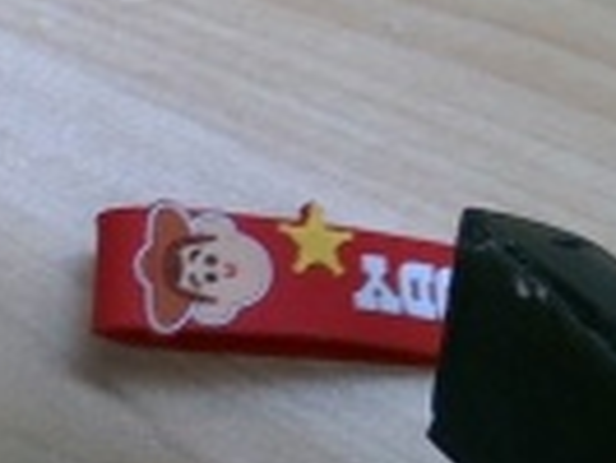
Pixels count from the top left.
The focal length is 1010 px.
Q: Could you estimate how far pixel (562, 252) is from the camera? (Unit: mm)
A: I'd say 95mm.
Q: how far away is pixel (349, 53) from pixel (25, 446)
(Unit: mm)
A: Roughly 81mm.
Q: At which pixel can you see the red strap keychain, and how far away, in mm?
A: (377, 294), 140mm
